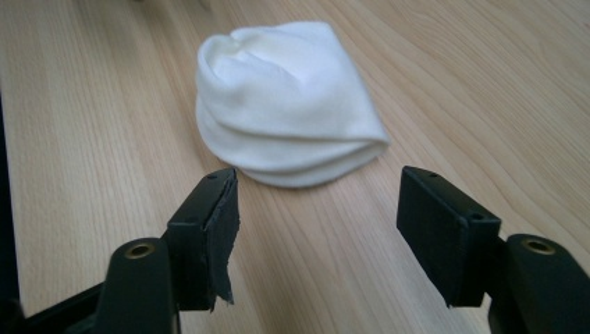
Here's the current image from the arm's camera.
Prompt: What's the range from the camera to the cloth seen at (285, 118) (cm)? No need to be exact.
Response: 15 centimetres

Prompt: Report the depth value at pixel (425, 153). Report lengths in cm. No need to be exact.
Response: 18 centimetres

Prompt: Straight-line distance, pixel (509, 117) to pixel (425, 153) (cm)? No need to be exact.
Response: 7 centimetres

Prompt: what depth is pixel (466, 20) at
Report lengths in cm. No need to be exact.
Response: 24 centimetres

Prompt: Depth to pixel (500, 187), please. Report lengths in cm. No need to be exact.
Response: 17 centimetres

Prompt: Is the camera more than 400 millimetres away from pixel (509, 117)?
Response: No

